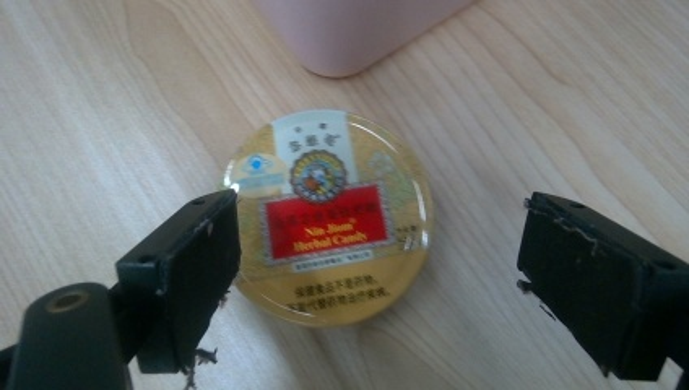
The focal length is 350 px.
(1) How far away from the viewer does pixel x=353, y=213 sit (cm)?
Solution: roughly 11.4 cm
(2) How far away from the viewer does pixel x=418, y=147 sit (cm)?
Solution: roughly 14.3 cm
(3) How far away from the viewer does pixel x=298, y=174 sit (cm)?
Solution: roughly 11.6 cm
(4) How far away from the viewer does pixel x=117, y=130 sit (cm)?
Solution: roughly 14.0 cm
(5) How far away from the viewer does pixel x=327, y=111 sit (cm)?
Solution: roughly 12.1 cm
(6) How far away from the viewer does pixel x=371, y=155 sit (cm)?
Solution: roughly 11.8 cm
